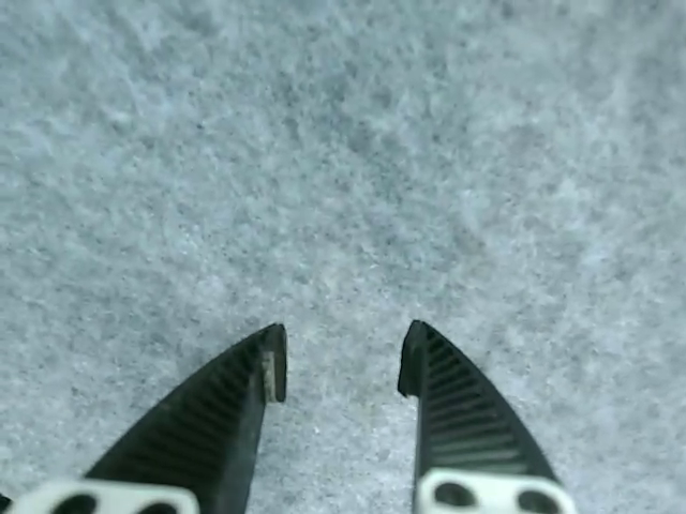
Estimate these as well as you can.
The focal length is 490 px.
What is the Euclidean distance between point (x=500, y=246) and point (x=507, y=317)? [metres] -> Approx. 0.022 meters
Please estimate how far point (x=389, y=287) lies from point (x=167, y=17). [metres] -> Approx. 0.087 meters
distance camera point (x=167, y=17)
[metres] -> Approx. 0.113 meters
